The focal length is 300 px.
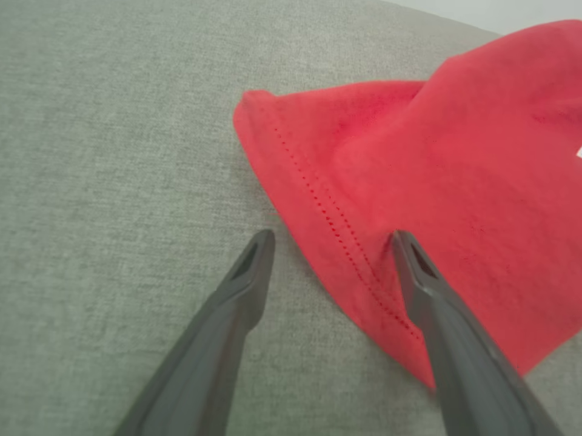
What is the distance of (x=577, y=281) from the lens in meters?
0.105

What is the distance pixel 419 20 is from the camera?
0.240 m

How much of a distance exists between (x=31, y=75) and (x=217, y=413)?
0.549 ft

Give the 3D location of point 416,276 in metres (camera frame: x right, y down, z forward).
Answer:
(0.035, 0.016, 0.080)

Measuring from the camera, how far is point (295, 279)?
10.5cm

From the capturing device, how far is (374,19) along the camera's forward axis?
0.723ft

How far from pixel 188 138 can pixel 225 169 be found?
0.023 metres

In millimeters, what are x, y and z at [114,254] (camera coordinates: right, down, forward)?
(-58, 12, 104)

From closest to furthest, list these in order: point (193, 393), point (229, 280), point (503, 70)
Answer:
point (193, 393) → point (229, 280) → point (503, 70)

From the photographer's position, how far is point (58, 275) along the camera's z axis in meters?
0.100

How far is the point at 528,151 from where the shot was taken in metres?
0.127

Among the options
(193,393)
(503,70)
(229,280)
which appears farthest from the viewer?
(503,70)

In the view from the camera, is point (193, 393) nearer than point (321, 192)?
Yes

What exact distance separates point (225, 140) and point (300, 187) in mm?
47

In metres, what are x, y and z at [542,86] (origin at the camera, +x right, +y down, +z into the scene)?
(0.133, -0.070, 0.139)

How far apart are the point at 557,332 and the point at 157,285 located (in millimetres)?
146

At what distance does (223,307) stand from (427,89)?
0.119 metres

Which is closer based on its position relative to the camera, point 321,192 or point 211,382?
point 211,382

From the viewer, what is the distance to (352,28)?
8.01 inches

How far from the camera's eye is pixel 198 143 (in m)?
0.128

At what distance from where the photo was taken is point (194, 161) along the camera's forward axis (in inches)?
4.88

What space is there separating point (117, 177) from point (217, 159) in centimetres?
3.7

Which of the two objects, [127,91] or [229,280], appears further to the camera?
[127,91]
